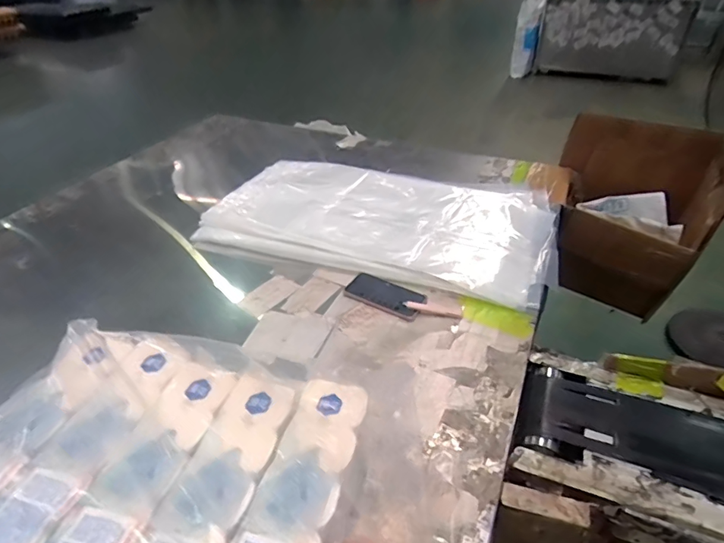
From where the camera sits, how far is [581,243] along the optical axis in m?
1.262

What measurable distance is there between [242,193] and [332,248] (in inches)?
14.11

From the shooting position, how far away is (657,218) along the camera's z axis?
1.242m

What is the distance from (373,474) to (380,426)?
76 mm

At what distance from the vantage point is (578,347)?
1814mm

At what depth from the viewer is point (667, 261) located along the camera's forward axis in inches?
46.68

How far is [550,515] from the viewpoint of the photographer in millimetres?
599

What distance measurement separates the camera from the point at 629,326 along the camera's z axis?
174.0 cm

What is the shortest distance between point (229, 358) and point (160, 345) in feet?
0.356

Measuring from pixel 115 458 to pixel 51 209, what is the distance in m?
0.993

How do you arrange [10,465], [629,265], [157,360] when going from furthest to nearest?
[629,265] → [157,360] → [10,465]

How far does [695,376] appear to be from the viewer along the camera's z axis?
732mm

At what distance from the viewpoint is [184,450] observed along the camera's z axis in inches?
21.13

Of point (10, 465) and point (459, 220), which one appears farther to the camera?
point (459, 220)

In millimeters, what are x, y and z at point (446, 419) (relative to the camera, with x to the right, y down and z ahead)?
(134, 234, 715)

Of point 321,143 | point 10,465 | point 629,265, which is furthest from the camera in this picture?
point 321,143

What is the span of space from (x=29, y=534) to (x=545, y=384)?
0.723 metres

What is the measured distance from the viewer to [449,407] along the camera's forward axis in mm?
732

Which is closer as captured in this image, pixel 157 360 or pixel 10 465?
pixel 10 465

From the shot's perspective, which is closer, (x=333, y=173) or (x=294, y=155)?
(x=333, y=173)

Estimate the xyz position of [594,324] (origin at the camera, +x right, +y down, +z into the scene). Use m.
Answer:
(0.899, 0.205, 1.745)

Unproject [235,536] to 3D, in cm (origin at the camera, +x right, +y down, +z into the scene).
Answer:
(-13.1, 27.3, 46.6)

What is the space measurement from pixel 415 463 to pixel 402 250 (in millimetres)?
505
